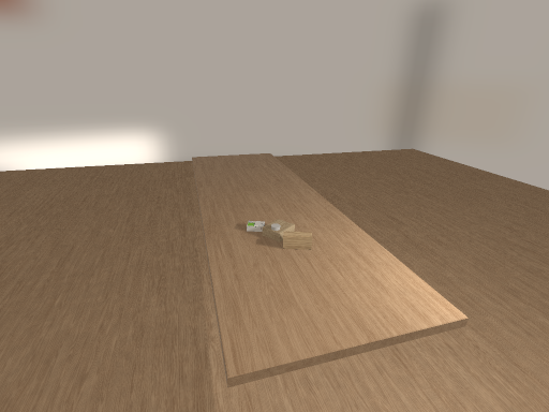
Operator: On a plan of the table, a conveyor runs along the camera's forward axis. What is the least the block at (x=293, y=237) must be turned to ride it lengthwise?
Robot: ~87°.
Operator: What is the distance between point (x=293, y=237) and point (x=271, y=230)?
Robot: ~3.9 inches.
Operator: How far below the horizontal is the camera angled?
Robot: ~23°.
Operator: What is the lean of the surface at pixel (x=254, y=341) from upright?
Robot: ~90°.
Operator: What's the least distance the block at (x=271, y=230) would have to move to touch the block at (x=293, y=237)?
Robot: ~0.6 inches.
